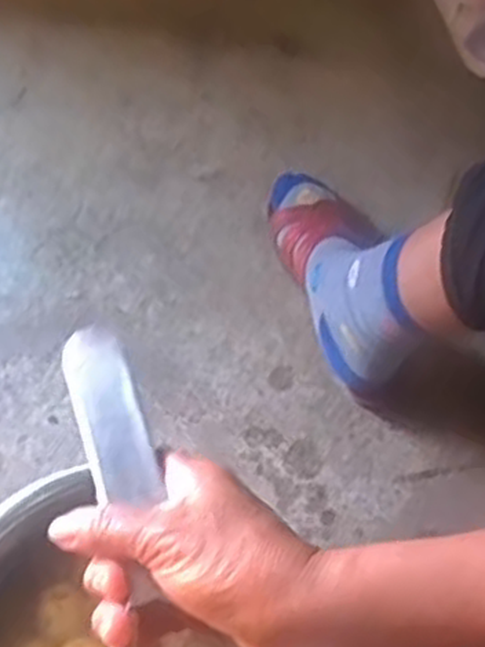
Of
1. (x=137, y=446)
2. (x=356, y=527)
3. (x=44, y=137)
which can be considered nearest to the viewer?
(x=137, y=446)

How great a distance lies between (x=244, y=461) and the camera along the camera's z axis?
2.483 ft

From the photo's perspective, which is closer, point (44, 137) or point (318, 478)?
point (318, 478)

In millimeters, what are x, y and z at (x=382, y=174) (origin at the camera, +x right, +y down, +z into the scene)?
(145, -149, 896)

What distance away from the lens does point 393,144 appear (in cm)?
91.1

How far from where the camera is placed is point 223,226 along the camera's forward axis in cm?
86.7

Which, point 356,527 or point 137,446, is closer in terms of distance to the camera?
point 137,446

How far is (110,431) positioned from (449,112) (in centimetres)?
63.8

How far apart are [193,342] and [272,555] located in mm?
479

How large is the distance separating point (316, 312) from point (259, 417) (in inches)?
4.27

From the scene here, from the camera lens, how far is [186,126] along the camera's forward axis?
91.4 cm

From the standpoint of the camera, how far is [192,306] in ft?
2.733

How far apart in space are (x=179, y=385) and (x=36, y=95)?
0.356 metres

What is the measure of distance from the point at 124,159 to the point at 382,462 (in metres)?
0.403

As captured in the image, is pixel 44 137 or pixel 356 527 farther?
pixel 44 137

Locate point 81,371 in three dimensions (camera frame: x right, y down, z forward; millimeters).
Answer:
(-79, 26, 442)

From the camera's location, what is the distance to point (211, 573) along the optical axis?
346 mm

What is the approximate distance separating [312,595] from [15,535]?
1.297 feet

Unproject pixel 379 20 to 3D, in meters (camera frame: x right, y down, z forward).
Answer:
(0.151, -0.322, 0.962)

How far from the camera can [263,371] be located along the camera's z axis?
0.793 metres

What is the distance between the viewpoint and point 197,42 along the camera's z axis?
0.956 meters

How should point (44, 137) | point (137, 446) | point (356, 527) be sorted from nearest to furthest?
point (137, 446) < point (356, 527) < point (44, 137)

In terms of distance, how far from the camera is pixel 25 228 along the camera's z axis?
0.876 m
